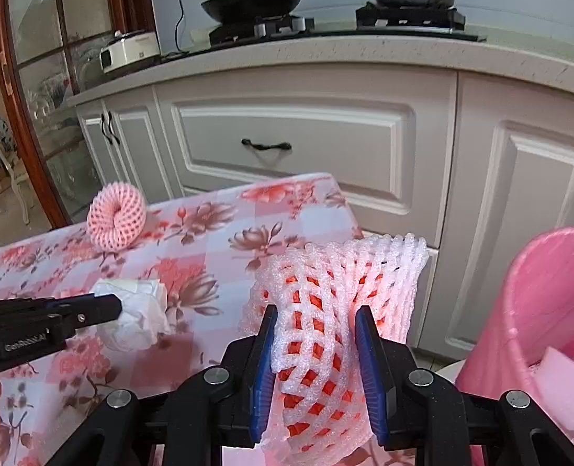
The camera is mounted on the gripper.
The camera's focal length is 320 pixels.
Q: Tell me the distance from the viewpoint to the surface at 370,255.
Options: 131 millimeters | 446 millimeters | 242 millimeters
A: 131 millimeters
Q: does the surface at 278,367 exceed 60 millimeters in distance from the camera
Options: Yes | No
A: Yes
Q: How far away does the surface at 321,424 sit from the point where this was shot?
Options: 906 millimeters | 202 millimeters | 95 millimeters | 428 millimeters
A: 95 millimeters
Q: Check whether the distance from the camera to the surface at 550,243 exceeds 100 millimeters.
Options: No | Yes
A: Yes
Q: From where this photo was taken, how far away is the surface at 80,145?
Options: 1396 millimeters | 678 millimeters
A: 1396 millimeters
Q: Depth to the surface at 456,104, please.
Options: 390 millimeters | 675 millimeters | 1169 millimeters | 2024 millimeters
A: 390 millimeters
